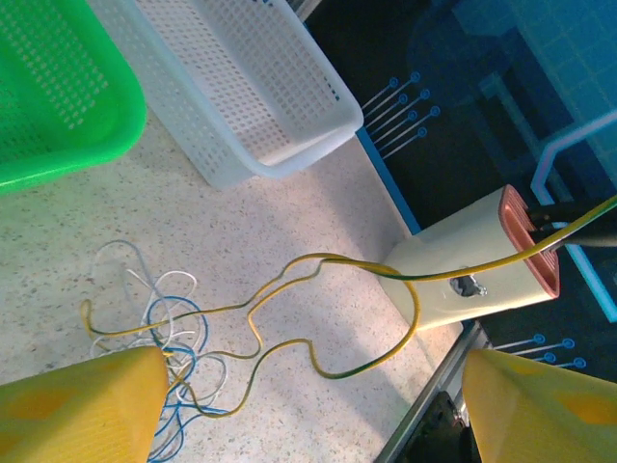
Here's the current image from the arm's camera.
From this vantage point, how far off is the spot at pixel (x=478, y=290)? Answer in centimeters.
48.4 centimeters from the camera.
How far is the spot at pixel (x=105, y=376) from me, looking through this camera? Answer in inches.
The spot at pixel (x=105, y=376) sits about 2.9 inches away.
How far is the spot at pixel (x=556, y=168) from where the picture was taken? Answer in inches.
I'd say 23.0 inches.
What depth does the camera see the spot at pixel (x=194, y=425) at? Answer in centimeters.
About 31.6 centimeters.
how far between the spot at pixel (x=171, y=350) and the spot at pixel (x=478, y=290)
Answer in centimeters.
Just about 37.6 centimeters.
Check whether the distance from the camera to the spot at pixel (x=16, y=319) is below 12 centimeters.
No
